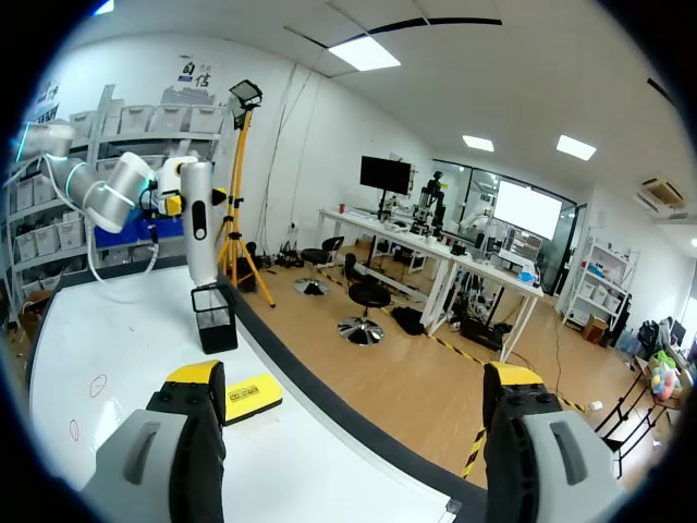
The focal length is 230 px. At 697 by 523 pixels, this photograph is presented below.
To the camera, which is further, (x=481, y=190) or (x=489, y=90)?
(x=481, y=190)

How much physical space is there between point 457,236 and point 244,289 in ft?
8.909

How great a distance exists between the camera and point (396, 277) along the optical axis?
3092mm

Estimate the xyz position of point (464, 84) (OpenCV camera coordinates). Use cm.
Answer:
(132.6, -219.3, 187.1)

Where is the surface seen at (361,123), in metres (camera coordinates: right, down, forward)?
(0.107, -2.277, 3.157)

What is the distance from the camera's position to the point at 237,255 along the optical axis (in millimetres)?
2109

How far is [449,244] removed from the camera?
2.099 meters

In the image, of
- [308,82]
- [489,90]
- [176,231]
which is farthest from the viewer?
[308,82]

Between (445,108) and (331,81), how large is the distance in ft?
5.761

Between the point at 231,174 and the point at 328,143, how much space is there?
4.789 feet

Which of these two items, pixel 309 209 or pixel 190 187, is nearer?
pixel 190 187

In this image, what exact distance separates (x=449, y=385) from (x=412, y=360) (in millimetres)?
346

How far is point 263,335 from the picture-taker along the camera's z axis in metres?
0.434

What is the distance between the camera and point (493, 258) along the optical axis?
6.077 feet

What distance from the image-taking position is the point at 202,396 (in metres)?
0.057

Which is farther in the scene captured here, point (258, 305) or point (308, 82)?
point (308, 82)

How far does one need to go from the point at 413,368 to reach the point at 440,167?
5.222 metres

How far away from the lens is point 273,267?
103.26 inches

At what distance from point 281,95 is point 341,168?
1.455 m

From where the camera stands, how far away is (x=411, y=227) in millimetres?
2455

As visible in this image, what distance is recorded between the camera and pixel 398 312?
2111 mm

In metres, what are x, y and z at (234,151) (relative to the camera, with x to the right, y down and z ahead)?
(-1.274, -1.221, 1.988)

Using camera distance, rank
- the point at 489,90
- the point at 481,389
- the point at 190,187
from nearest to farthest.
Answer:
1. the point at 190,187
2. the point at 481,389
3. the point at 489,90
